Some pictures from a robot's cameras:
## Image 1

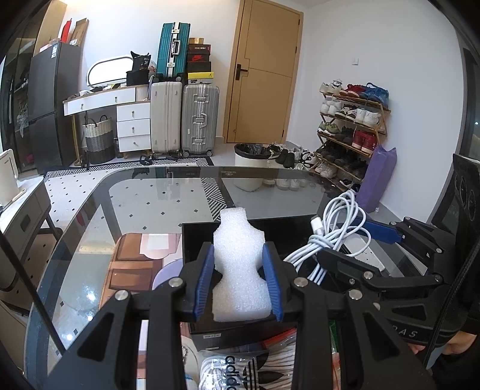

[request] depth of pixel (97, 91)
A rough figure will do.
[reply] 1033 millimetres
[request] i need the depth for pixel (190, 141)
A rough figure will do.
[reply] 1536 millimetres
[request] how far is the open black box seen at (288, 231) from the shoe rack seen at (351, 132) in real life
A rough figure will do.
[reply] 1417 millimetres
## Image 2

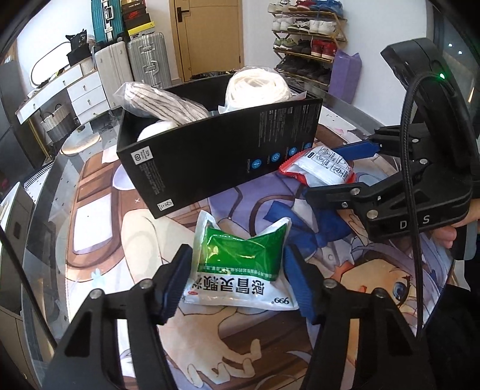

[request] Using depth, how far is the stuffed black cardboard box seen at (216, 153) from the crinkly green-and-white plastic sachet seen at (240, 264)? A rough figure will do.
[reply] 72 millimetres
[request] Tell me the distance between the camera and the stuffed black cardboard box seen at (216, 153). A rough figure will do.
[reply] 121 millimetres
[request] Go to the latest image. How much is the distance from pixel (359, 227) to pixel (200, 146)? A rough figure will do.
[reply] 135 millimetres
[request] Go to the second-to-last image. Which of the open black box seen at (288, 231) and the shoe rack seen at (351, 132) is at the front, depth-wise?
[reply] the open black box
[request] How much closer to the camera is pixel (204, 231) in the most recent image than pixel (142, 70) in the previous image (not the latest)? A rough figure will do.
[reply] 971 millimetres
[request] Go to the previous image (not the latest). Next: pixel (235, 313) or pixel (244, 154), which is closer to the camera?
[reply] pixel (235, 313)
